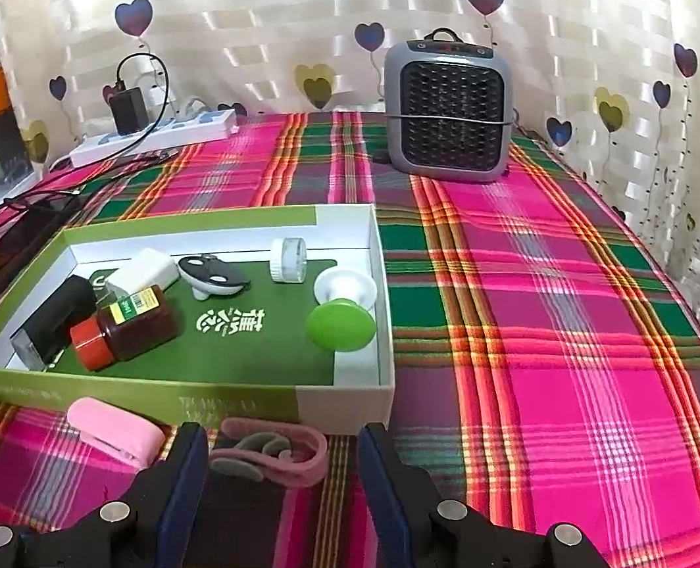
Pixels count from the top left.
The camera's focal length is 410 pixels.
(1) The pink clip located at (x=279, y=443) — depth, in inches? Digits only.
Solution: 6.0
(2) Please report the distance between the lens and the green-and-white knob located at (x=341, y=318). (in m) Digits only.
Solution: 0.189
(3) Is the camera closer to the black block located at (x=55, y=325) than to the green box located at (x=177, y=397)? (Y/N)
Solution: N
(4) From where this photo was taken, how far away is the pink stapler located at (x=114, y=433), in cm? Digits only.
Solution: 14.1
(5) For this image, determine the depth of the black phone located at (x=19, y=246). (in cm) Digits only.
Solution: 29.4
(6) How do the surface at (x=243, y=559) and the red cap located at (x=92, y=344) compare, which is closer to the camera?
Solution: surface at (x=243, y=559)
